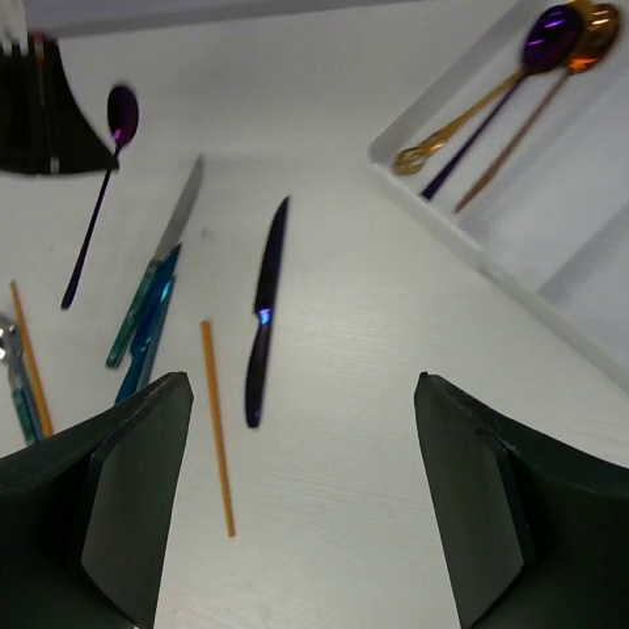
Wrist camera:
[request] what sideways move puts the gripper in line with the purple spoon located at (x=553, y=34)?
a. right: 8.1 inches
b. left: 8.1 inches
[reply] a
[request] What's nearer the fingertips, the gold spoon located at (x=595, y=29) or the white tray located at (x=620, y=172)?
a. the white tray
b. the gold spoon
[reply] a
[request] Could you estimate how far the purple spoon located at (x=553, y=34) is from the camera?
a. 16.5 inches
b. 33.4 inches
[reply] a
